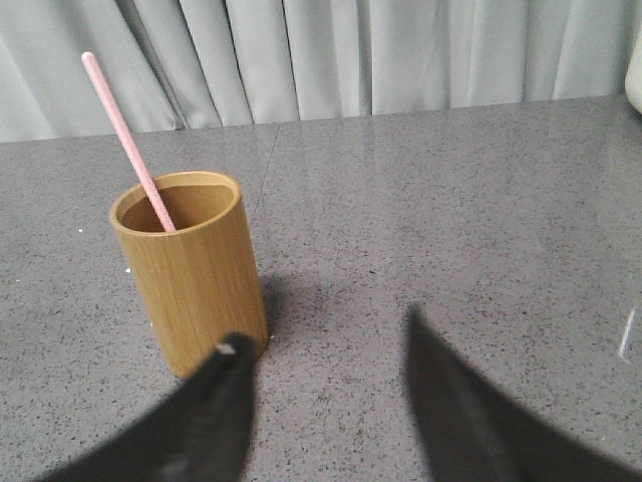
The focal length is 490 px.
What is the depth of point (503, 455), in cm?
6.5
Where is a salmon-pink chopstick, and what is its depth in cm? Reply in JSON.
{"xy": [90, 62], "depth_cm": 31.3}
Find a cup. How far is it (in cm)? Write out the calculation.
Pixel: (195, 273)
Edge pixels: (136, 287), (253, 254)
Size in the image = sqrt((253 - 136)^2 + (287 - 254)^2) = 122 px
Actual size ≈ 7.6 cm
Distance = focal length * actual size / size in the image = 490 * 7.6 / 122 = 30.5 cm
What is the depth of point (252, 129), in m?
0.73
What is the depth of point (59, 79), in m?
0.72
